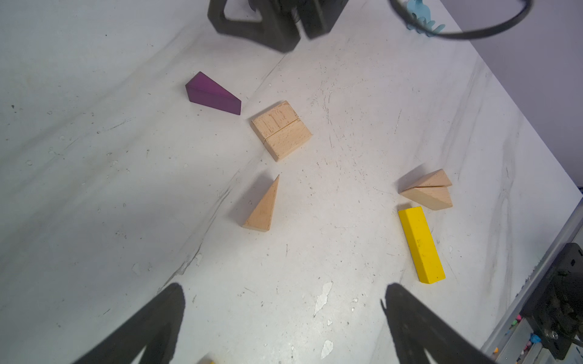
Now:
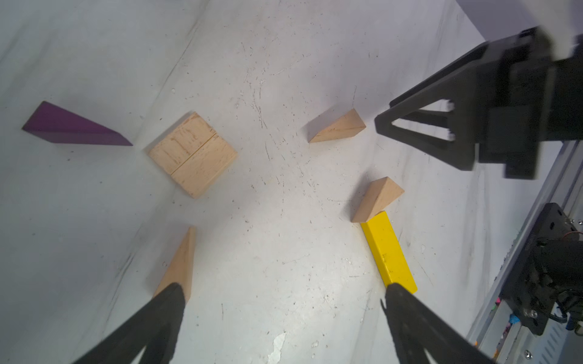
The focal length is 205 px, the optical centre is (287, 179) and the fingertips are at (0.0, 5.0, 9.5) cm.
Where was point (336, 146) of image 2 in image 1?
[382, 149]
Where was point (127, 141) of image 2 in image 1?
[239, 110]
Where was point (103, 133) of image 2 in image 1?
[230, 99]
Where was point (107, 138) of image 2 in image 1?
[230, 103]
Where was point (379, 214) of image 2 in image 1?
[416, 207]
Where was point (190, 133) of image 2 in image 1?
[282, 114]
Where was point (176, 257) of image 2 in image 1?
[263, 199]
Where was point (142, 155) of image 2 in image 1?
[245, 123]
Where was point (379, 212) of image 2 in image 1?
[416, 205]
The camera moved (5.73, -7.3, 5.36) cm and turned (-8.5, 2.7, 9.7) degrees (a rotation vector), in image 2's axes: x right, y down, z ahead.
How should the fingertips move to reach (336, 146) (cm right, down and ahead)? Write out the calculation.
Same point in image 1: (382, 149)
Lens distortion: small
With the camera's turn undone = (382, 149) rotated by (8.5, -2.7, -9.7) degrees = (365, 103)
Shift in y = 103 - 146 = -43 px
Pixels from centre = 103 - 179 = -76 px
Depth = (focal length · move down - pixels from centre · move ahead) / shift = (205 · (-7.3) - (-76) · 5.36) / (-43) = (-1496.5 - (-407.36)) / (-43) = -1089.14 / (-43) = 25.3 cm
Right of the camera ≈ 6.0 cm
Down from the camera ≈ -3.9 cm
From the fingertips = (right, down, depth) - fingertips = (6.0, -3.9, 25.3) - (0.0, 5.0, 9.5) = (6.0, -8.9, 15.8) cm
Between the fingers? no
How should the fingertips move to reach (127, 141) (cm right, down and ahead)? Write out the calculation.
Same point in image 1: (239, 110)
Lens distortion: small
With the camera's turn undone = (239, 110) rotated by (8.5, -2.7, -9.7) degrees = (211, 84)
Shift in x = 211 - 127 = 84 px
Pixels from centre = 211 - 287 = -76 px
Depth = (focal length · move right - pixels from centre · move ahead) / shift = (205 · 5.73 - (-76) · 5.36) / 84 = (1174.65 - (-407.36)) / 84 = 1582.01 / 84 = 18.8 cm
Right of the camera ≈ -14.7 cm
Down from the camera ≈ -3.3 cm
From the fingertips = (right, down, depth) - fingertips = (-14.7, -3.3, 18.8) - (0.0, 5.0, 9.5) = (-14.7, -8.3, 9.3) cm
Between the fingers? no
